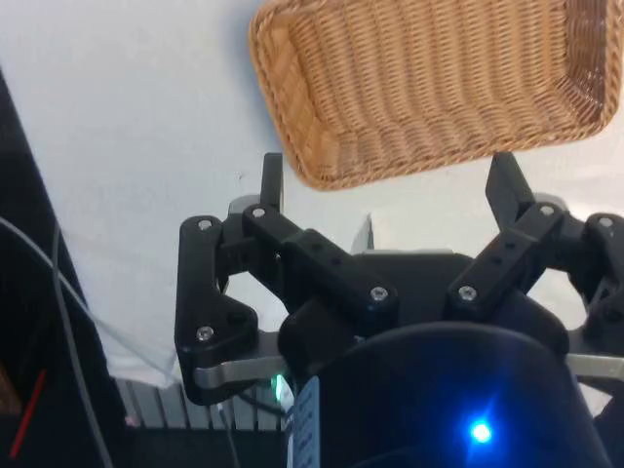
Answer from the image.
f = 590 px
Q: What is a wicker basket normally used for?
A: It is used for holding or carrying things such as bread, fruit or small household items.
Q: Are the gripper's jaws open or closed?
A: Open
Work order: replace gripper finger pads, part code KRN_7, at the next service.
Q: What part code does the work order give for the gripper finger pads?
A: KRN_7
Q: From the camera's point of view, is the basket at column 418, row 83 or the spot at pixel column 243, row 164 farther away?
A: The spot at pixel column 243, row 164 is further.
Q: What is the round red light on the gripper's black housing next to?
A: The light on the black housing is blue, not red, and it sits near the lower edge of the photo.
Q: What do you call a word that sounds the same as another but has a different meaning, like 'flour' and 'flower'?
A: A homophone
